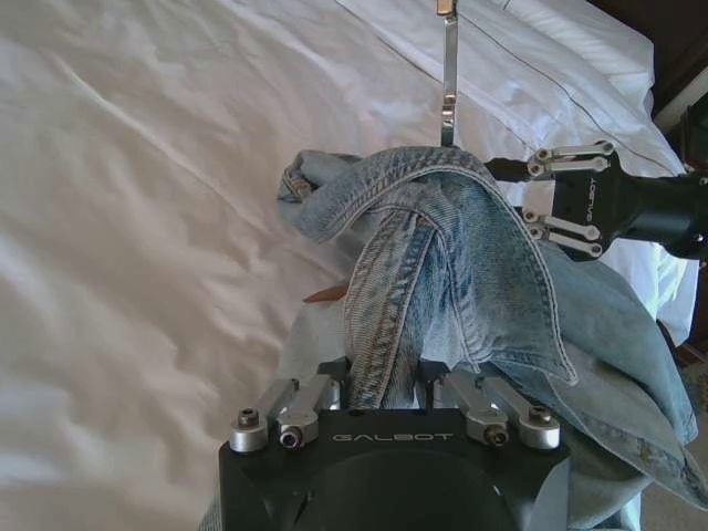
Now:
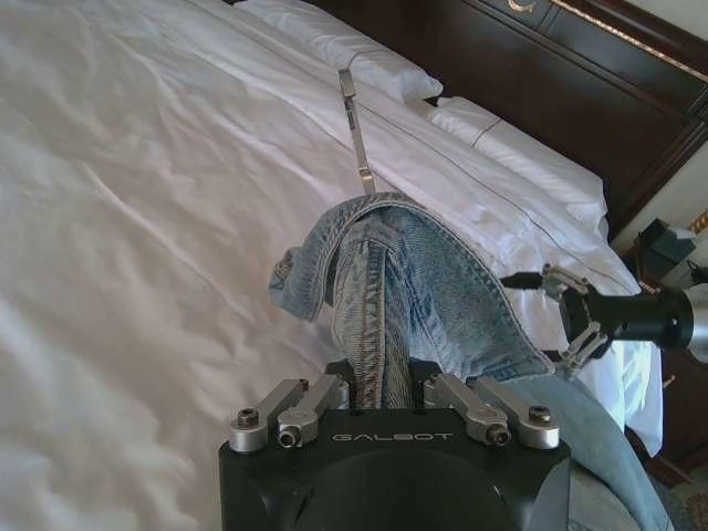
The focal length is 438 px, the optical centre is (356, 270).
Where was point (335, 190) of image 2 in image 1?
[348, 71]
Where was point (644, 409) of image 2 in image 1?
[675, 301]
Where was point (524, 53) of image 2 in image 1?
out of view
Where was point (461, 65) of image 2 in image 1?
out of view
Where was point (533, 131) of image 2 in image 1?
out of view
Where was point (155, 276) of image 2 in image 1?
[153, 185]
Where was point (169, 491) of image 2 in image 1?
[195, 416]
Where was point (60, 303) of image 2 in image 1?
[51, 224]
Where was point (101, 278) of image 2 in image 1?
[93, 192]
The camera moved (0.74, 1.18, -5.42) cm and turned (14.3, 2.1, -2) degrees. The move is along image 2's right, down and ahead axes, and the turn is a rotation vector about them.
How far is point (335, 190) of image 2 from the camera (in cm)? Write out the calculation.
Match in image 1: (348, 71)
Lens distortion: small
Without the rotation = (348, 71) rotated by (-14.3, -2.1, 2) degrees = (338, 191)
Disparity in x = 338 − 335 = 3 px, too small to triangulate
Depth by eye ≈ 87.6 cm
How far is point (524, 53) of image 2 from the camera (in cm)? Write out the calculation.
Match in image 1: out of view, so can't triangulate
Depth by eye ≈ 173.2 cm
